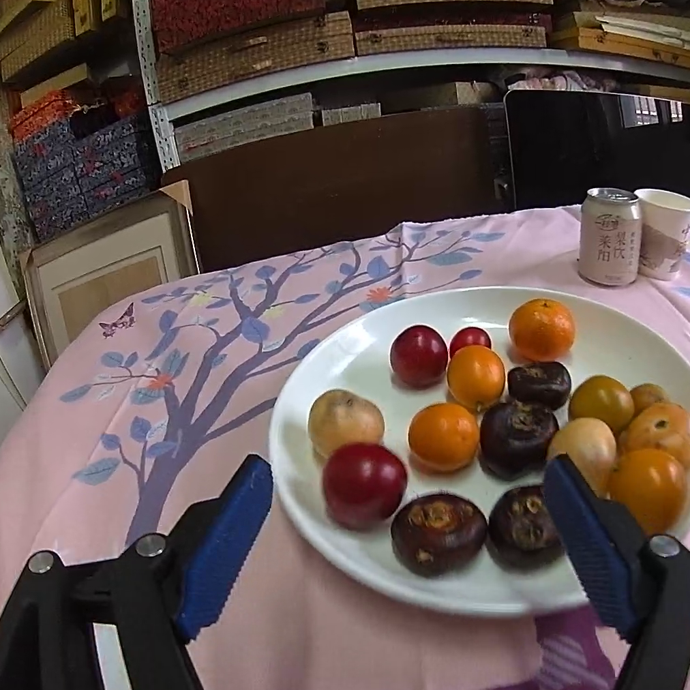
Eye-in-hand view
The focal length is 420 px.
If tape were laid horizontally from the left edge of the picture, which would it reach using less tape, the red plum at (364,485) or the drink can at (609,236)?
the red plum
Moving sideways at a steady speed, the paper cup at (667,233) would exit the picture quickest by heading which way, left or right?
right
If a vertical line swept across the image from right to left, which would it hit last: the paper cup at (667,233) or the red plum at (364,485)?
the red plum
